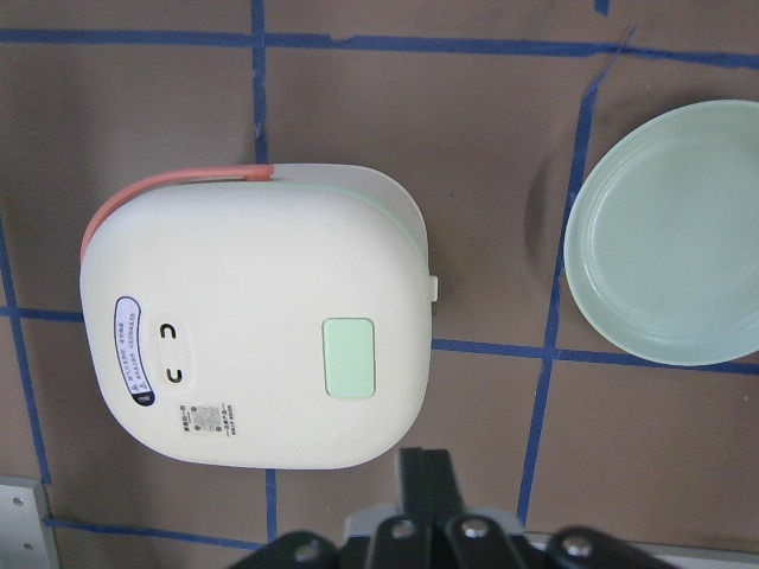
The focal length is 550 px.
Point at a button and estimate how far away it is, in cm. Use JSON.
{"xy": [351, 356], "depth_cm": 27.5}
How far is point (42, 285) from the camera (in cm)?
49.6
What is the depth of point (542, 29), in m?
0.38
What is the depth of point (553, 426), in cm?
48.4
